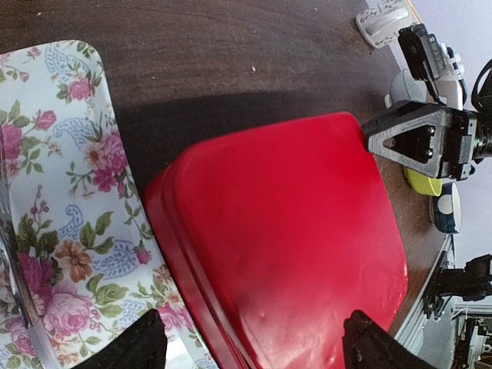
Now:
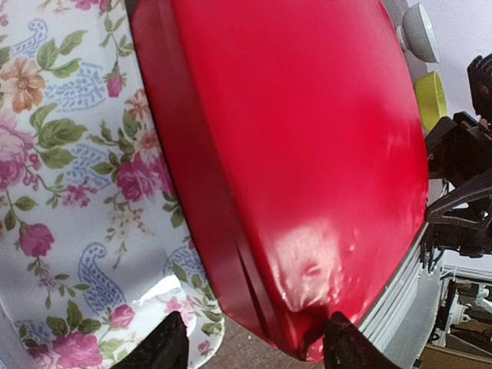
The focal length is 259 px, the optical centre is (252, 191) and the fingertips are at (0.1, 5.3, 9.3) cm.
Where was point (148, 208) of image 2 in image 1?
[178, 335]
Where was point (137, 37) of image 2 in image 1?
[153, 223]
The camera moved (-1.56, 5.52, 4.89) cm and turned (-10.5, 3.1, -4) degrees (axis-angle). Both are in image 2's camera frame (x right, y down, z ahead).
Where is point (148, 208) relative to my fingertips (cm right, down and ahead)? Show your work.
In image 1: (178, 335)
Lens distortion: too large to triangulate
Depth ≈ 11.4 cm
Right of the camera ≈ -4.9 cm
Down from the camera ≈ 0.8 cm
From the fingertips = (right, down, depth) − fingertips = (-4.9, 0.8, 11.4) − (0.1, 5.3, 9.3) = (-5.0, -4.5, 2.1) cm
Would closing now pinch that exact spot? no
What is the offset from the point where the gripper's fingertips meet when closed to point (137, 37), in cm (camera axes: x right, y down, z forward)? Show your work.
In image 1: (153, 223)
Lens distortion: too large to triangulate
Depth ≈ 8.8 cm
Right of the camera ≈ -4.9 cm
Down from the camera ≈ -6.5 cm
From the fingertips = (right, down, depth) − fingertips = (-4.9, -6.5, 8.8) − (0.1, 5.3, 9.3) = (-5.0, -11.8, -0.5) cm
Would closing now pinch that exact spot? no
